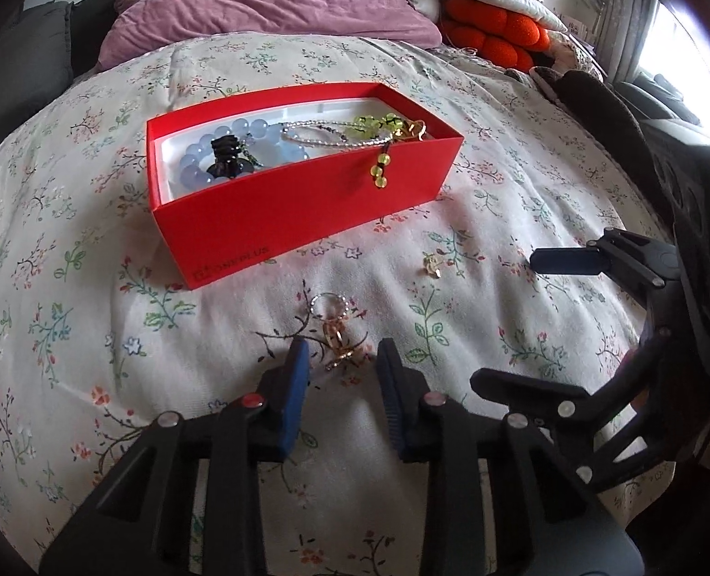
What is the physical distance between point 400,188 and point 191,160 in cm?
11.9

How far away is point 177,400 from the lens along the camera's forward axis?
0.093 metres

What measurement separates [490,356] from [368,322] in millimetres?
70

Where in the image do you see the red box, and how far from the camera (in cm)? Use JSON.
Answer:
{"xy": [280, 218], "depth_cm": 12.4}

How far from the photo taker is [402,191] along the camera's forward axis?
0.533 ft

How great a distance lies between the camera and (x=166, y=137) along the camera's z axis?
0.398 feet

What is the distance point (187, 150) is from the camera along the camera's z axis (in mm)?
121

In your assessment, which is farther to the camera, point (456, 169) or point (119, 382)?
point (456, 169)

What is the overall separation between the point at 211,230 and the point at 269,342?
0.054m

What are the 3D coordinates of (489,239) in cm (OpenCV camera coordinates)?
(9.2, -3.2, 17.4)

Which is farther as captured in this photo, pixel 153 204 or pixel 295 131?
pixel 295 131

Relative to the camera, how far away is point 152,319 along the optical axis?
0.107 m

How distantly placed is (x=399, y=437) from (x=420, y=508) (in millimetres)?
53

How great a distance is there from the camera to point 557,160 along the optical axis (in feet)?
0.980

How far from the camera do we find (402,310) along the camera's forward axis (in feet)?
0.457

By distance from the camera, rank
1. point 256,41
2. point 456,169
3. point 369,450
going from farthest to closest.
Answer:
1. point 256,41
2. point 456,169
3. point 369,450

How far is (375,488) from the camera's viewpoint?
0.303 ft

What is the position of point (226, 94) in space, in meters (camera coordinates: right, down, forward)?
(-0.129, -0.197, 0.216)
